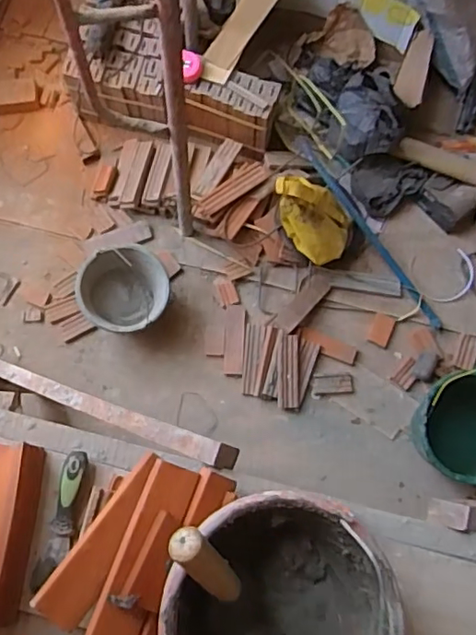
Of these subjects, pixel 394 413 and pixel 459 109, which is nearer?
pixel 394 413

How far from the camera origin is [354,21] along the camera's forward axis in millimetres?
2082

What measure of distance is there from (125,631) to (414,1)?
2.014 metres

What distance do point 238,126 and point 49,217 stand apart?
28.11 inches

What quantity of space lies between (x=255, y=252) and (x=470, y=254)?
0.704m

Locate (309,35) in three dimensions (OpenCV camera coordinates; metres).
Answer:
(0.252, -0.997, 2.108)

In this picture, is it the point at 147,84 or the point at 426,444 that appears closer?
the point at 426,444

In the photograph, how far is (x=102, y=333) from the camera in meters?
1.853

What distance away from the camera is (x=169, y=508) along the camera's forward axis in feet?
2.197

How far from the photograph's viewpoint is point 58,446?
0.775m

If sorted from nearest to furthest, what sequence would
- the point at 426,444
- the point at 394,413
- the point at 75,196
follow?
the point at 426,444
the point at 394,413
the point at 75,196

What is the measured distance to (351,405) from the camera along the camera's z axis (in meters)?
1.786

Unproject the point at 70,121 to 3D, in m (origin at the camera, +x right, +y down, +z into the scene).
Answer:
(-0.605, -0.704, 2.068)

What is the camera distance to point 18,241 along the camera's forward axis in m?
1.952

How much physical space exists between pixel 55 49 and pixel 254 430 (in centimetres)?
160.3

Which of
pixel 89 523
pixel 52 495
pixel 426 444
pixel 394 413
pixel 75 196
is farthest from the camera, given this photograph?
pixel 75 196

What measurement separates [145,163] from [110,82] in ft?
0.886

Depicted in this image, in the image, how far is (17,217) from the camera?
6.465ft

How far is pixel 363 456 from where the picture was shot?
5.746 ft

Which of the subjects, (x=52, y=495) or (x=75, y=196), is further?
(x=75, y=196)

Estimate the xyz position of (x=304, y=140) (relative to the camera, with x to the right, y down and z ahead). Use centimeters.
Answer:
(22.0, -59.1, 196.8)

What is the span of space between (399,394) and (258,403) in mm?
439

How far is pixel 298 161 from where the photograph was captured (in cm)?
197.5
